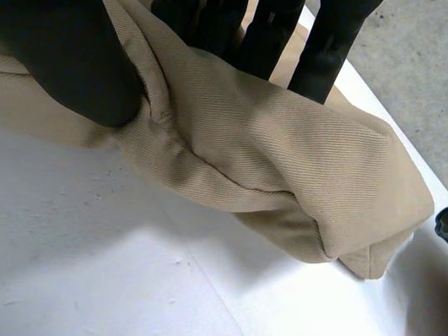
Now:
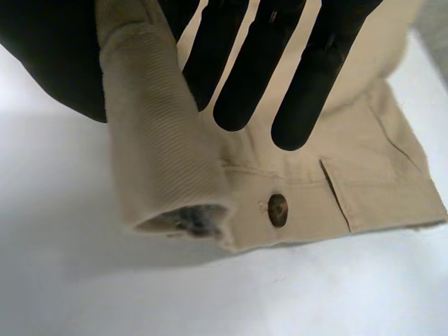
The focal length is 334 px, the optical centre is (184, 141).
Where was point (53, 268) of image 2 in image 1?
out of view
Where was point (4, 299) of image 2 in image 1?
out of view
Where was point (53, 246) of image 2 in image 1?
out of view
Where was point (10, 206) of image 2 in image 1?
out of view
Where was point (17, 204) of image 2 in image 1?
out of view
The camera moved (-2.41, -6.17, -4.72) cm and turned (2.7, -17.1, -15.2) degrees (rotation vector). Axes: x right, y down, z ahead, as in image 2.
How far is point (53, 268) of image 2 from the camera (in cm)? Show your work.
Match in image 1: out of view, so can't triangulate
Estimated depth ≈ 14.6 cm
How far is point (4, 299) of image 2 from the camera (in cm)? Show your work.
Match in image 1: out of view, so can't triangulate
Estimated depth ≈ 13.4 cm
